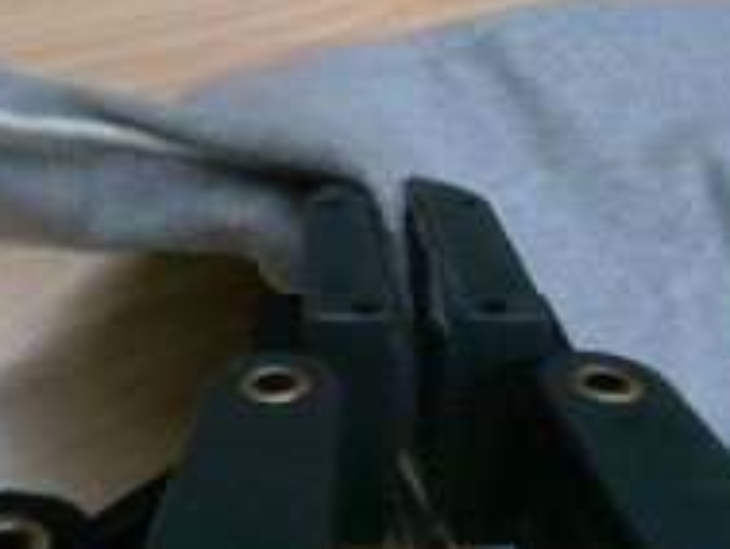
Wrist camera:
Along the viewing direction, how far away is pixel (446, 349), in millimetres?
Estimated at 84 mm.
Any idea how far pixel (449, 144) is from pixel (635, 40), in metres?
I get 0.099 m.
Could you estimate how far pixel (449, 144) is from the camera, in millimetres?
Around 266 mm.
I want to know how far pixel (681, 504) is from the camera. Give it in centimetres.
The depth is 6.1 cm.
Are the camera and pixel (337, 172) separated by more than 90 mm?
Yes.
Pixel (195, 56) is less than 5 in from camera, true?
No.
